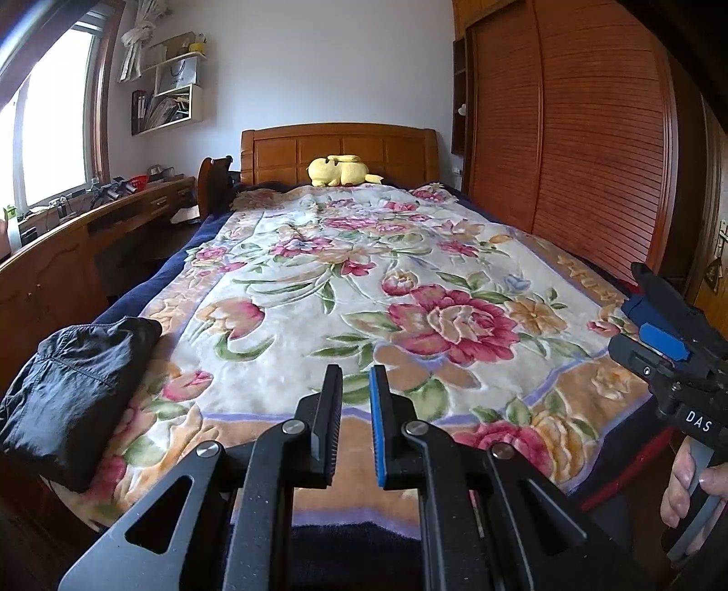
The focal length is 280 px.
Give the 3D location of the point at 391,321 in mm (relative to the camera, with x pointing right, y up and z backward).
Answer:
(62, -28, -515)

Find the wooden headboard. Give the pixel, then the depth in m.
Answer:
[338, 148], 1.704 m

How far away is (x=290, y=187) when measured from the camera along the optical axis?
160.3 centimetres

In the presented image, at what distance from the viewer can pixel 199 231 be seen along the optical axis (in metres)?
1.038

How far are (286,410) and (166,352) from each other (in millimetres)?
273

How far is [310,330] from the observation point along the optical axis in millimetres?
485

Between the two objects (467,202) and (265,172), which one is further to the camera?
(265,172)

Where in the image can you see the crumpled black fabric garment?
(73, 391)

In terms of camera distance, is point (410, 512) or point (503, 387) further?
point (503, 387)

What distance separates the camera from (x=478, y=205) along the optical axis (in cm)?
153.5

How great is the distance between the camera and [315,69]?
1438 millimetres

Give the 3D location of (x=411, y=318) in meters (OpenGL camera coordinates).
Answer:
(0.101, -0.024, -0.524)

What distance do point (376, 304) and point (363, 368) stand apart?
0.189 meters

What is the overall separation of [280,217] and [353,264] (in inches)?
25.31

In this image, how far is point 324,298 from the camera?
1.918ft

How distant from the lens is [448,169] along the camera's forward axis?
1916mm

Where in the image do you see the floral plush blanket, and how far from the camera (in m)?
[364, 282], 0.645 m

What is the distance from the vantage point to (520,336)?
1.527 feet

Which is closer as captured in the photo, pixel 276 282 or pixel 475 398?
pixel 475 398

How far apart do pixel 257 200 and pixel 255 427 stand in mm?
1439
